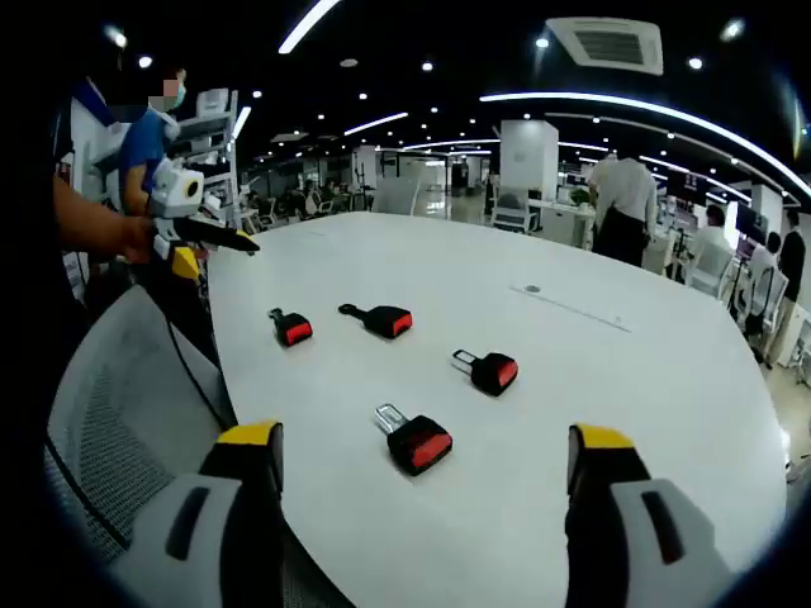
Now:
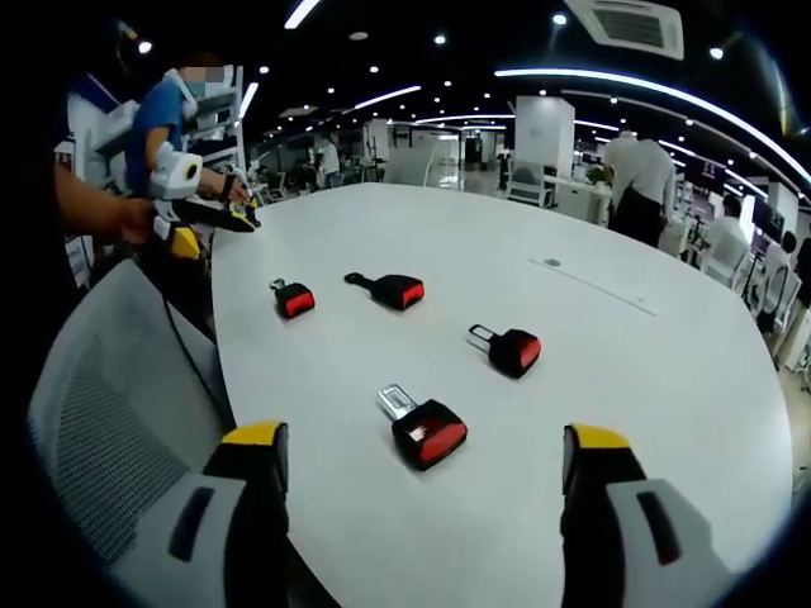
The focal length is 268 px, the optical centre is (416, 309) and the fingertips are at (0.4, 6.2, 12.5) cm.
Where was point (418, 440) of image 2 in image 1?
[409, 450]
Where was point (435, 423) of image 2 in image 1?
[424, 435]
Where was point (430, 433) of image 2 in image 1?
[419, 443]
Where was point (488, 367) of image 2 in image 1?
[470, 387]
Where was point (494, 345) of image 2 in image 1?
[476, 367]
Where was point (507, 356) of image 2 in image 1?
[487, 377]
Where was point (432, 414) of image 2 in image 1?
[421, 427]
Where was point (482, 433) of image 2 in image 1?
[466, 444]
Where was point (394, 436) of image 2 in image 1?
[389, 447]
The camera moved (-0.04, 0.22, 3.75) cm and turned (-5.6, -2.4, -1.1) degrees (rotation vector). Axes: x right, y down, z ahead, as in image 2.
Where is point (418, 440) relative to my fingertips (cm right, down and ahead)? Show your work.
Match in image 1: (409, 450)
Lens distortion: too large to triangulate
Depth ~ 18.6 cm
Right of the camera ~ 0.2 cm
Down from the camera ~ 10.0 cm
From the fingertips = (right, down, depth) - fingertips = (0.2, 10.0, 18.6) - (0.4, 6.2, 12.5) = (-0.2, 3.8, 6.1) cm
Between the fingers? no
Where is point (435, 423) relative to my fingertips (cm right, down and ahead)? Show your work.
Match in image 1: (424, 435)
Lens distortion: too large to triangulate
Depth ~ 19.8 cm
Right of the camera ~ 1.5 cm
Down from the camera ~ 9.0 cm
From the fingertips = (right, down, depth) - fingertips = (1.5, 9.0, 19.8) - (0.4, 6.2, 12.5) = (1.1, 2.8, 7.3) cm
Between the fingers? no
